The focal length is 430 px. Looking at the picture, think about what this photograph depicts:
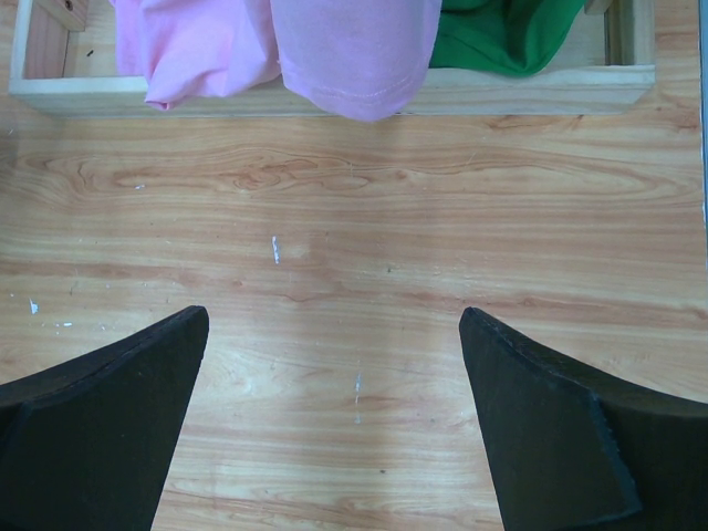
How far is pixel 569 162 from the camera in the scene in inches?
15.18

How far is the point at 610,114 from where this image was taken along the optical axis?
0.385 meters

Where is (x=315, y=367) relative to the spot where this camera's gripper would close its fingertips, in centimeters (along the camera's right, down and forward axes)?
(-2.5, 7.5, 23.9)

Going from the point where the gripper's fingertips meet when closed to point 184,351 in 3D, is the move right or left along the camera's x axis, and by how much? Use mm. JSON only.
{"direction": "left", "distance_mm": 44}

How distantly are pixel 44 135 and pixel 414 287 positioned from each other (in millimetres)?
416

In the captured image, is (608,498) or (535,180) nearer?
(608,498)

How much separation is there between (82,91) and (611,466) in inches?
18.67

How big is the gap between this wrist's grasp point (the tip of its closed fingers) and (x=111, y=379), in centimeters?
7.4

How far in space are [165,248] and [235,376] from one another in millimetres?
142

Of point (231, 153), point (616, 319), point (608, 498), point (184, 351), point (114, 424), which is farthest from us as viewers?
point (231, 153)

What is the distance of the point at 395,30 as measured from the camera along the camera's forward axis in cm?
18.6

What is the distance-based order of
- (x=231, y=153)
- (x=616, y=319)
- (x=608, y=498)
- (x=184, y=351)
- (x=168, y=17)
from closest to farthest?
(x=608, y=498) < (x=184, y=351) < (x=168, y=17) < (x=616, y=319) < (x=231, y=153)

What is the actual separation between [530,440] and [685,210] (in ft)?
1.251

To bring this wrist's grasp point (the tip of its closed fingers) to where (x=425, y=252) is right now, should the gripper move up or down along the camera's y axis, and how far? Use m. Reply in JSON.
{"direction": "up", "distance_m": 0.028}

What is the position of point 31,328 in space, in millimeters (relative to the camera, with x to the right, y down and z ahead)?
(-318, 65, 424)

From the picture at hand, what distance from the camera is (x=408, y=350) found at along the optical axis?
381mm

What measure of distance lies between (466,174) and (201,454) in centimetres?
35.2

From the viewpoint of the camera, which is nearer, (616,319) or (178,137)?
(616,319)

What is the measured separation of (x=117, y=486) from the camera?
9.4 cm

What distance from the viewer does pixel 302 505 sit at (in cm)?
37.4

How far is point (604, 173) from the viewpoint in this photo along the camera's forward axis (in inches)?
15.00

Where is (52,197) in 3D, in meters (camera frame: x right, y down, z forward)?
(-0.308, -0.067, 0.440)

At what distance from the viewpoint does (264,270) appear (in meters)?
0.405

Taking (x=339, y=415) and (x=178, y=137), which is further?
(x=178, y=137)

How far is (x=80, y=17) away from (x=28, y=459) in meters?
0.529

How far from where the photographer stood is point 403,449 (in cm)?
37.1

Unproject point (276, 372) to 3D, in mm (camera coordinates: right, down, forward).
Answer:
(-68, 100, 391)
